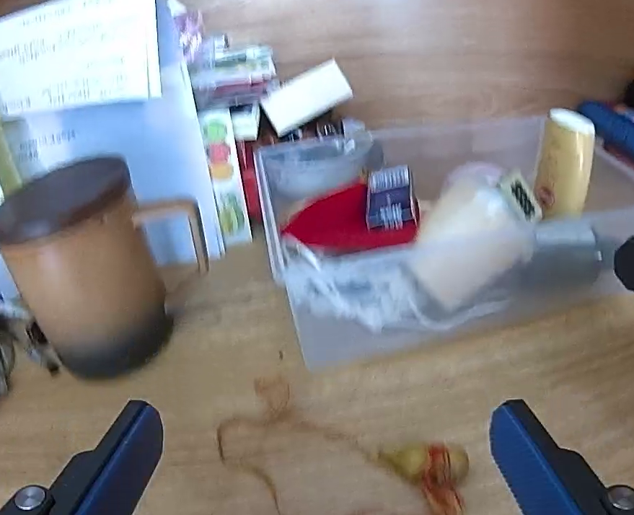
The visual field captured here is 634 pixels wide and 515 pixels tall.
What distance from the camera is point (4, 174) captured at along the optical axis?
0.255m

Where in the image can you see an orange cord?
[422, 461]

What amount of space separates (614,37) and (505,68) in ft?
0.563

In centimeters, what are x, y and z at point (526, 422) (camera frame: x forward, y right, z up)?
(8.8, 4.8, -3.7)

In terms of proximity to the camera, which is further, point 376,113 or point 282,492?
point 376,113

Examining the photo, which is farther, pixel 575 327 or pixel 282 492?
pixel 575 327

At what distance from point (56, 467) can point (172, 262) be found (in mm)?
191

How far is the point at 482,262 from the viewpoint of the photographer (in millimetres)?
217

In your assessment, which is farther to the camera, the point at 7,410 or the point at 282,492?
the point at 7,410

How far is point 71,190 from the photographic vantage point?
207 millimetres

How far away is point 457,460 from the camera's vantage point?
0.171 m

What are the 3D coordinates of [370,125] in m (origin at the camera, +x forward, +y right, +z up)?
(0.447, 0.055, 0.138)

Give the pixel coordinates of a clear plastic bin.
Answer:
(472, 324)

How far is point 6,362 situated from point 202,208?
7.64 inches

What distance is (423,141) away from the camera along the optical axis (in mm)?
341

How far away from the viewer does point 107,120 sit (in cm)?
28.2

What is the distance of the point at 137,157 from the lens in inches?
11.87

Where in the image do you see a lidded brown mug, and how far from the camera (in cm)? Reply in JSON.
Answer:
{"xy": [83, 266], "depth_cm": 20.5}

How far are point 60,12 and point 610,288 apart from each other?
0.398 metres

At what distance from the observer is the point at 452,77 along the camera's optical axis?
0.429m
